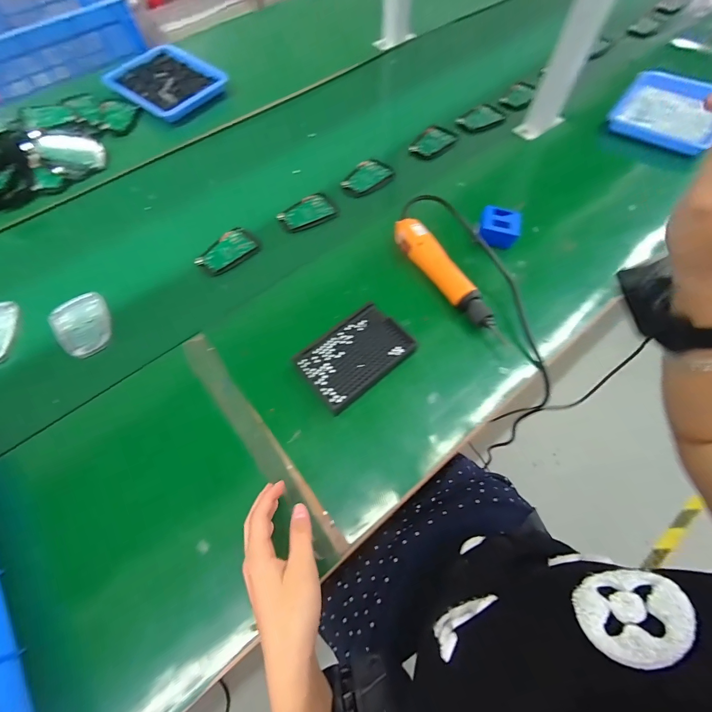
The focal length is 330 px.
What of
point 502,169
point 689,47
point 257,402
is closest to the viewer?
point 257,402

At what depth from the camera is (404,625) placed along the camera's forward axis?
37.6cm

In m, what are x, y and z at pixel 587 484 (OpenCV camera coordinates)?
(0.716, 0.397, 1.031)

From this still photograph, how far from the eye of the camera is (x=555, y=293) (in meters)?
0.74

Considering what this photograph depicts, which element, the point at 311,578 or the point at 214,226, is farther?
the point at 214,226

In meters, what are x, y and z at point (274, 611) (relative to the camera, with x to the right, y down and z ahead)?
(-0.060, 0.187, 0.244)

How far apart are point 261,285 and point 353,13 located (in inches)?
27.59

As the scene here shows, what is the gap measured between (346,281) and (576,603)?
63.1cm

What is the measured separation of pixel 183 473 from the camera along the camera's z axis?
0.52 metres

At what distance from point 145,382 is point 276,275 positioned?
1.050 ft

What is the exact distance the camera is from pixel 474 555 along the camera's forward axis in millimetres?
386

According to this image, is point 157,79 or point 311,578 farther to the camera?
point 157,79

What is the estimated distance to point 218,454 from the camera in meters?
0.58

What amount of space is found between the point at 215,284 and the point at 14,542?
0.46 meters

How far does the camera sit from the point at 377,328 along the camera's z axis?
44.5cm

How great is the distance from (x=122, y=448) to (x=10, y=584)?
0.530 feet

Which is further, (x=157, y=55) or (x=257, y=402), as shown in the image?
(x=157, y=55)

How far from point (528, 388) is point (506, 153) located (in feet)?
1.94

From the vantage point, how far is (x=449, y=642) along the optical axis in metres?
0.27

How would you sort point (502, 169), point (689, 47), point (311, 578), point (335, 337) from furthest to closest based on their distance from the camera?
point (689, 47)
point (502, 169)
point (335, 337)
point (311, 578)

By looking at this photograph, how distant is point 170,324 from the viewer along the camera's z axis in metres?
0.60

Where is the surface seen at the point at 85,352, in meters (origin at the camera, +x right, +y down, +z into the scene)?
(-0.373, -0.005, 0.459)

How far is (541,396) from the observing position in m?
0.43
